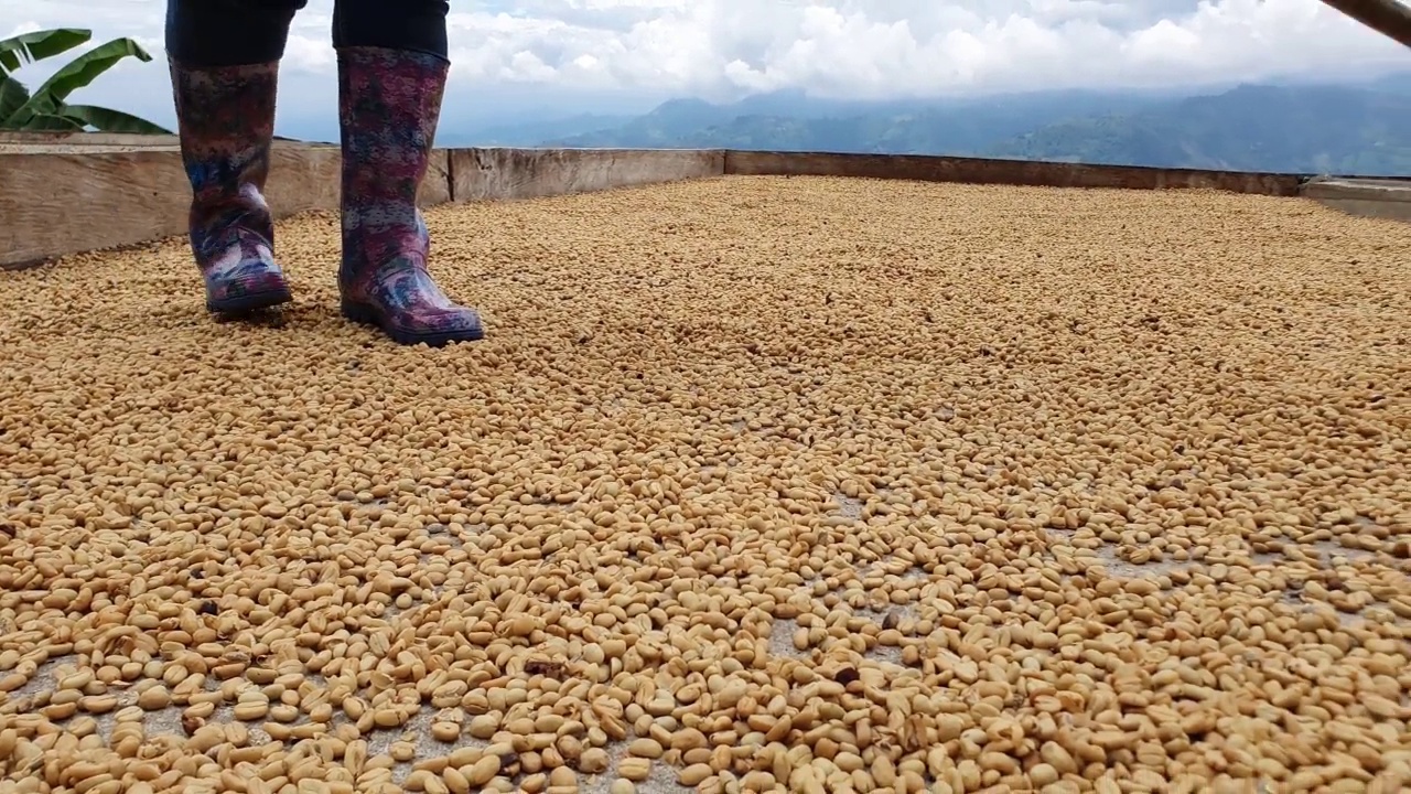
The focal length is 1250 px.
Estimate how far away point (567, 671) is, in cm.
88.6
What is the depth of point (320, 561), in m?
0.993
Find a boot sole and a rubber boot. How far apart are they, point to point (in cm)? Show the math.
Boot sole: pixel (408, 335), depth ~ 143.7 cm
Rubber boot: pixel (389, 196), depth ~ 147.6 cm
Difference in the image plane ~ 16.8 cm
Depth difference = 147.6 - 143.7 = 3.9 cm
Straight-line distance = sqrt(difference in the image plane**2 + depth difference**2) = sqrt(16.8**2 + 3.9**2) = 17.2 cm
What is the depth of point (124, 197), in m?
2.005
